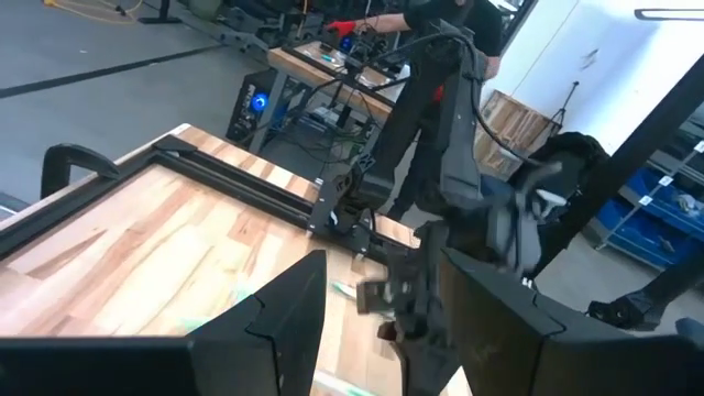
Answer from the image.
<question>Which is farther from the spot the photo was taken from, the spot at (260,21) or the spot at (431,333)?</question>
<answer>The spot at (260,21).</answer>
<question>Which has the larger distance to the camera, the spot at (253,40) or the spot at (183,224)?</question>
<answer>The spot at (253,40).</answer>
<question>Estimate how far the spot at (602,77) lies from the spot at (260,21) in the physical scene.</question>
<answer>Roughly 13.0 ft.</answer>
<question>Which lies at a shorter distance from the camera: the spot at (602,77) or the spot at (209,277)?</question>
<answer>The spot at (209,277).</answer>
